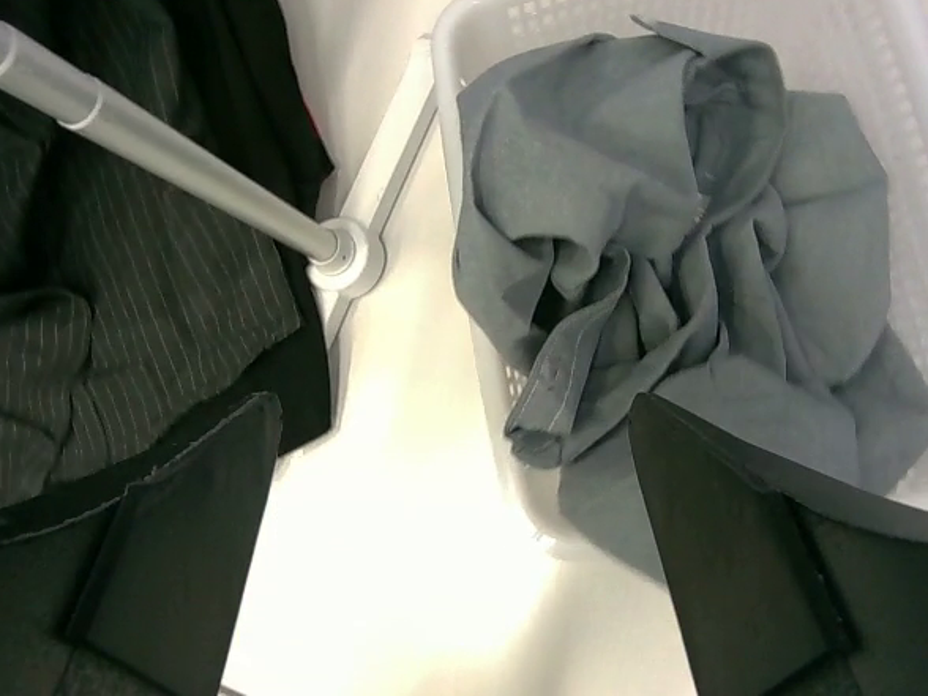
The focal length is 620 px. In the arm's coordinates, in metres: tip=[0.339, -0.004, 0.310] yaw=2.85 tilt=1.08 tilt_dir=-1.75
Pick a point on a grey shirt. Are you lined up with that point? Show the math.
Grey shirt: pixel (660, 223)
Going straight down, the gripper lands at: (530, 426)
Offset right in the image ~ 0.069 m
Offset up in the image ~ 0.099 m
Image right, in the arm's axes = (cos(yaw), sin(yaw)) = (cos(2.85), sin(2.85)) = (-0.958, 0.287)
Image up, in the arm's axes = (-sin(yaw), cos(yaw)) = (-0.287, -0.958)
Move = offset right * image right + offset up * image up = 0.069 * (-0.958, 0.287) + 0.099 * (-0.287, -0.958) = (-0.095, -0.075) m
Target = tip + move = (0.339, -0.004) + (-0.095, -0.075) = (0.244, -0.079) m
Distance to move = sqrt((-0.095)**2 + (-0.075)**2) = 0.121 m
Lined up (within 0.02 m)? 0.121 >= 0.02, so no
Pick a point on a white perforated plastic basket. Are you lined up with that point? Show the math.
White perforated plastic basket: pixel (834, 2)
Going straight down, the gripper lands at: (530, 426)
Offset right in the image ~ 0.186 m
Offset up in the image ~ 0.250 m
Image right, in the arm's axes = (cos(yaw), sin(yaw)) = (cos(2.85), sin(2.85)) = (-0.958, 0.287)
Image up, in the arm's axes = (-sin(yaw), cos(yaw)) = (-0.287, -0.958)
Move = offset right * image right + offset up * image up = 0.186 * (-0.958, 0.287) + 0.250 * (-0.287, -0.958) = (-0.250, -0.186) m
Target = tip + move = (0.339, -0.004) + (-0.250, -0.186) = (0.089, -0.190) m
Distance to move = sqrt((-0.250)**2 + (-0.186)**2) = 0.312 m
Lined up (within 0.02 m)? 0.312 >= 0.02, so no
